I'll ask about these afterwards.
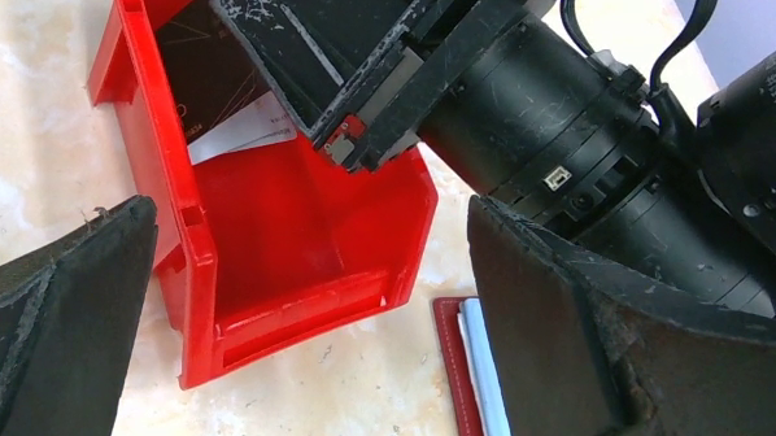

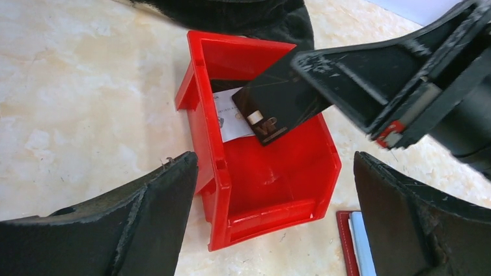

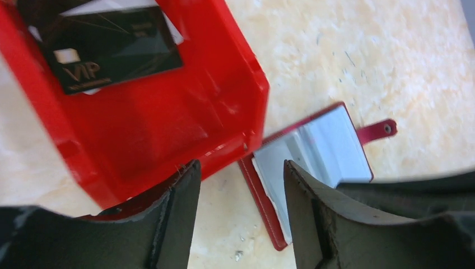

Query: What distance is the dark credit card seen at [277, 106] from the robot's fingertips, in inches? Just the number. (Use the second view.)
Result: 3.5
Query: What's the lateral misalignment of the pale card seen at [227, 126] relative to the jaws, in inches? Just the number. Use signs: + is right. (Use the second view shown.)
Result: -1.9
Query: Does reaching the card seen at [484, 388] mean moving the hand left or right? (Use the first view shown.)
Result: right
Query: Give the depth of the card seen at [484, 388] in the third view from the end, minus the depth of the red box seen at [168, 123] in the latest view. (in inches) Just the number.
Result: 4.0
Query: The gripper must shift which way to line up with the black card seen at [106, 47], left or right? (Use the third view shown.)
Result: left
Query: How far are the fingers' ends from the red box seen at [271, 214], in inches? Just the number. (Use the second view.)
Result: 4.4
